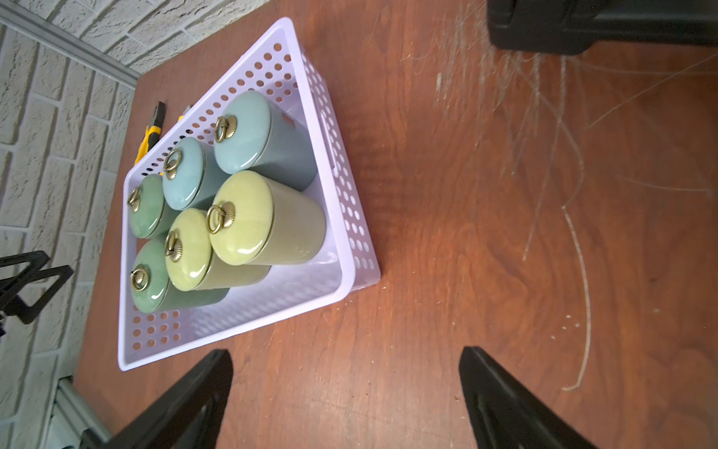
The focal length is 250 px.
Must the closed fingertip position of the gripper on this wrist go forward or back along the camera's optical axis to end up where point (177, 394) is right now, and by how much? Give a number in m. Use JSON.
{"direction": "back", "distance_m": 0.024}

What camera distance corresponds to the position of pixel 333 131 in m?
0.26

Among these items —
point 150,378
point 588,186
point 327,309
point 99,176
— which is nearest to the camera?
point 588,186

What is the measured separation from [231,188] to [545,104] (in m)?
0.26

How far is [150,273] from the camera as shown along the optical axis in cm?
28.2

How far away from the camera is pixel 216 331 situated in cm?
34.2

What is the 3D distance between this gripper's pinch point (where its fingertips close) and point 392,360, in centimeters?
14.5

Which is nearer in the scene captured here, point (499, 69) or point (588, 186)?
point (588, 186)

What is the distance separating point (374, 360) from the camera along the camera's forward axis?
0.750ft

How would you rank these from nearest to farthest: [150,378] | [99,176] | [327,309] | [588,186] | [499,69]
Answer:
[588,186]
[499,69]
[327,309]
[150,378]
[99,176]

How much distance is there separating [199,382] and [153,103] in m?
0.70

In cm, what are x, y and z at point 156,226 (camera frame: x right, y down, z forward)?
(-23.5, 0.6, 30.7)

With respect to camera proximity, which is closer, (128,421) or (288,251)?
(288,251)

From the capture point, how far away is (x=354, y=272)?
16.4 cm

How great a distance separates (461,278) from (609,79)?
162 millimetres

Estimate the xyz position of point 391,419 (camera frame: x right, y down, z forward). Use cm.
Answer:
(3.7, 15.7, 21.4)

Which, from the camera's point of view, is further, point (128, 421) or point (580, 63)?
point (128, 421)

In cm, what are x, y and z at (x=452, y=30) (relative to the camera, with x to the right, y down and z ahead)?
(9.7, -16.6, 23.5)

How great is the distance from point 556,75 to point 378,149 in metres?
0.15

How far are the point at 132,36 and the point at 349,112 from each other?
2.063 ft

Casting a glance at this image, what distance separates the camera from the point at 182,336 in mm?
353

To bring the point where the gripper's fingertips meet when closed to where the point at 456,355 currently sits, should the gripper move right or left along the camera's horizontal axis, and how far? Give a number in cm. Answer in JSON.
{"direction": "right", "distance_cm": 8.3}

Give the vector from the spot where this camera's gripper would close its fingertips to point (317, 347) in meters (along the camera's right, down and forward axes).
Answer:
(-0.033, 0.072, 0.166)

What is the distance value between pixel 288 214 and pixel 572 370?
22.7 centimetres

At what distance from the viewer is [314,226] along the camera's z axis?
253mm

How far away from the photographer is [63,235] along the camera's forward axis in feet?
1.98

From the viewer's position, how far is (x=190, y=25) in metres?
0.52
